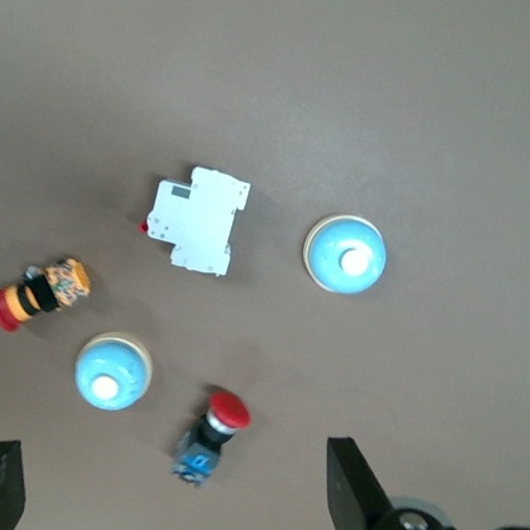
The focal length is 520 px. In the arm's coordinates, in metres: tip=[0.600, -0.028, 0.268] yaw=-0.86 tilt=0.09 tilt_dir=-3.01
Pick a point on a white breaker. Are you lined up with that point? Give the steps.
White breaker: pixel (199, 219)
Going straight down, the gripper lands at: (208, 269)
Error right in the picture: about -0.005 m
Error up in the picture: about 0.045 m
Picture right, in the arm's axes = (cos(yaw), sin(yaw)) = (cos(-0.86), sin(-0.86)) = (0.652, -0.758)
Picture up, in the arm's axes = (-sin(yaw), cos(yaw)) = (0.758, 0.652)
Move = error right * picture right + error up * picture up = -0.005 * (0.652, -0.758) + 0.045 * (0.758, 0.652) = (0.031, 0.033) m
Target = tip + move = (0.600, -0.028) + (0.031, 0.033) = (0.631, 0.005) m
Length of the move = sqrt(0.031^2 + 0.033^2) = 0.045 m
Lined up (within 0.02 m)? 0.045 >= 0.02, so no
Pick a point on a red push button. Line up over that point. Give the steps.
Red push button: pixel (212, 437)
Going straight down, the gripper lands at: (208, 269)
Error right in the picture: about 0.004 m
Error up in the picture: about -0.136 m
Picture right, in the arm's axes = (cos(yaw), sin(yaw)) = (cos(-0.86), sin(-0.86)) = (0.652, -0.758)
Picture up, in the arm's axes = (-sin(yaw), cos(yaw)) = (0.758, 0.652)
Move = error right * picture right + error up * picture up = 0.004 * (0.652, -0.758) + (-0.136) * (0.758, 0.652) = (-0.100, -0.092) m
Target = tip + move = (0.600, -0.028) + (-0.100, -0.092) = (0.500, -0.120) m
Length of the move = sqrt((-0.100)^2 + (-0.092)^2) = 0.136 m
Lined up before moving (within 0.02 m)? 0.136 >= 0.02, so no
